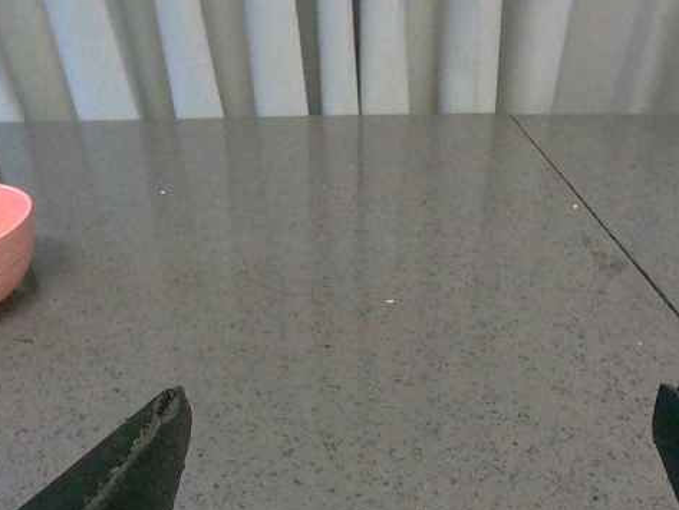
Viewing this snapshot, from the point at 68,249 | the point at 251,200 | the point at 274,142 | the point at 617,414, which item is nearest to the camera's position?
the point at 617,414

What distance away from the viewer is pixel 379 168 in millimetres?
555

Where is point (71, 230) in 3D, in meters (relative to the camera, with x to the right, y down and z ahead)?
(-0.210, -0.019, 0.453)

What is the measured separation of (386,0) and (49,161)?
1.332 ft

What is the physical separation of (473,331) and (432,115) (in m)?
0.44

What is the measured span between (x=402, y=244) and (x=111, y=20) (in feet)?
1.63

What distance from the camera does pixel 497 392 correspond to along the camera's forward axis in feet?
0.90

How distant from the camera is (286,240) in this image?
0.43m

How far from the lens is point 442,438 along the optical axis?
0.25 m

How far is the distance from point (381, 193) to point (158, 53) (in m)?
0.40

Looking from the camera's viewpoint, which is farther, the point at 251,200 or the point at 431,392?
the point at 251,200

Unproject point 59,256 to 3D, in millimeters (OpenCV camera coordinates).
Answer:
(-200, 1, 413)

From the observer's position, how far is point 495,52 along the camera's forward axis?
69.2cm

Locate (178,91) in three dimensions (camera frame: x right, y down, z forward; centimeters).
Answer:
(-20.1, -20.5, 72.7)

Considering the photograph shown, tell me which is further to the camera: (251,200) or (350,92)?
(350,92)

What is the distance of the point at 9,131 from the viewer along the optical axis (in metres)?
0.70

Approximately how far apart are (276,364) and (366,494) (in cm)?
9.4

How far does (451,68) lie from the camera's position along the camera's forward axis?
70.6cm

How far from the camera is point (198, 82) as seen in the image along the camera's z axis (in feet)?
2.35

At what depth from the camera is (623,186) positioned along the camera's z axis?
501 mm

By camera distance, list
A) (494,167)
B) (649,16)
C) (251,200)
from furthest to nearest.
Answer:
(649,16)
(494,167)
(251,200)

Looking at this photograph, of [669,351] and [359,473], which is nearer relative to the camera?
[359,473]

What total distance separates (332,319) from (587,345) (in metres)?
0.14
